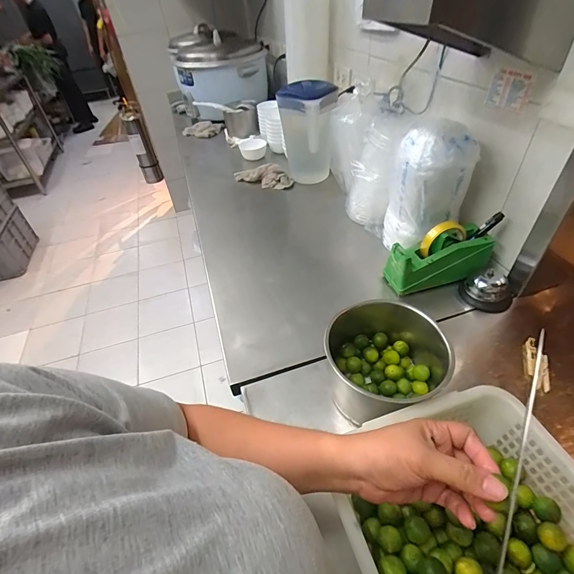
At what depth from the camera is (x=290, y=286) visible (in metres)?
0.752

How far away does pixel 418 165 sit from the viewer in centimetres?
64.6

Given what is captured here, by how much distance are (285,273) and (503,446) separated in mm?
509

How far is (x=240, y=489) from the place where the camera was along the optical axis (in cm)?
21.0

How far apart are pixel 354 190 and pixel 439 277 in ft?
1.103

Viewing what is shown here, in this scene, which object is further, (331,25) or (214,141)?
(214,141)

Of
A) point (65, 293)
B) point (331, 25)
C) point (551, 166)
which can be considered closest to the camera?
point (551, 166)

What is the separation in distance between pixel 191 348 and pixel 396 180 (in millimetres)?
1498

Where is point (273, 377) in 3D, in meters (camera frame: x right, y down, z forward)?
(-0.023, 0.160, 0.582)

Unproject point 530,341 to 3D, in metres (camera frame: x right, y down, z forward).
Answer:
(0.443, 0.099, 0.600)

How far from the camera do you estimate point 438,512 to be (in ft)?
1.247

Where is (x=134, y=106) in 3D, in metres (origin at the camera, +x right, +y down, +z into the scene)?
(-1.129, -1.336, 2.437)

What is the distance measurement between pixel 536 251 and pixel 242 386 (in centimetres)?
60.9

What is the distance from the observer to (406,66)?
835 mm

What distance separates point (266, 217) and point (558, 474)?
2.876 feet

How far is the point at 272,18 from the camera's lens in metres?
1.682

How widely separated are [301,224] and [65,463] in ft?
2.824

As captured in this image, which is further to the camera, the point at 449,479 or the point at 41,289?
the point at 41,289

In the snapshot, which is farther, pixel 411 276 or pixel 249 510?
pixel 411 276

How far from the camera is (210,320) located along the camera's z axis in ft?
6.303

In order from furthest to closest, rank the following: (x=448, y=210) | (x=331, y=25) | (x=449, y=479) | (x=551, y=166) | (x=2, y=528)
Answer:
(x=331, y=25) → (x=448, y=210) → (x=551, y=166) → (x=449, y=479) → (x=2, y=528)

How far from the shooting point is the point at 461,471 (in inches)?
10.08

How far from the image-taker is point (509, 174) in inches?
25.95
